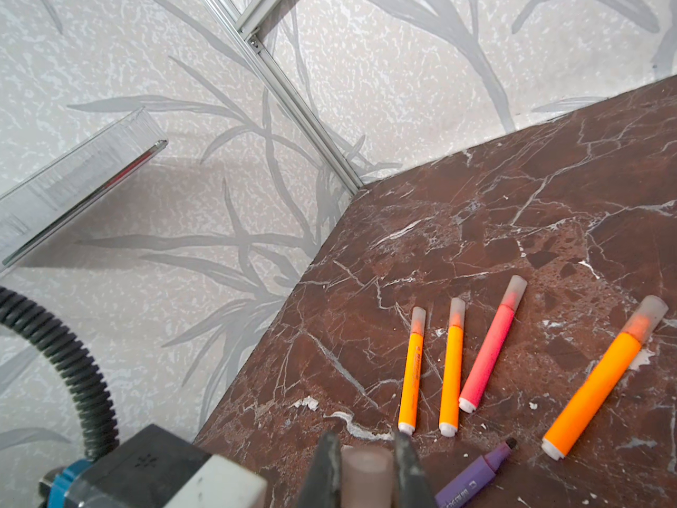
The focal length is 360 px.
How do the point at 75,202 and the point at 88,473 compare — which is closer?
the point at 88,473

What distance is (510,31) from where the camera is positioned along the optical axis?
49.8 centimetres

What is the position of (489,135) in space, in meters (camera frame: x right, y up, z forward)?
(0.274, 0.200, 0.622)

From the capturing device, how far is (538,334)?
30.5 cm

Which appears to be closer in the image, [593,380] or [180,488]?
[180,488]

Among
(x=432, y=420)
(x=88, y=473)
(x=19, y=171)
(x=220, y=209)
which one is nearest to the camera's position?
(x=88, y=473)

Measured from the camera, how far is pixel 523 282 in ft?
1.115

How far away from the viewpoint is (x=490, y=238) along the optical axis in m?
0.426

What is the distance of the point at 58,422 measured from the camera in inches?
21.02

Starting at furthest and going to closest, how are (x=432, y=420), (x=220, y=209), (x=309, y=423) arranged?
(x=220, y=209)
(x=309, y=423)
(x=432, y=420)

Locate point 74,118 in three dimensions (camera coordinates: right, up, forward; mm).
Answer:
(-404, 196, 571)

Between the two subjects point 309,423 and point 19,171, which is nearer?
point 309,423

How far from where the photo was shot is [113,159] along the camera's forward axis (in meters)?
0.497

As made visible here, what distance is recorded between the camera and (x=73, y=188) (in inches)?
18.45

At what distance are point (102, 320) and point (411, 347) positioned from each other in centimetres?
47.9

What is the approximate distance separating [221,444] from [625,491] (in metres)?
0.470

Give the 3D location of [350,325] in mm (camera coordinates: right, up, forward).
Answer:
(19, -93, 501)

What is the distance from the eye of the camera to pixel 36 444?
0.518 meters

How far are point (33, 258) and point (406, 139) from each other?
0.643 metres

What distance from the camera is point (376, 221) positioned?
66.6 centimetres

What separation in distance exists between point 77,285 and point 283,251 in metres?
0.348

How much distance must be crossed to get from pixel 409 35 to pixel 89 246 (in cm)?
59.7

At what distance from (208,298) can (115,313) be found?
0.465ft
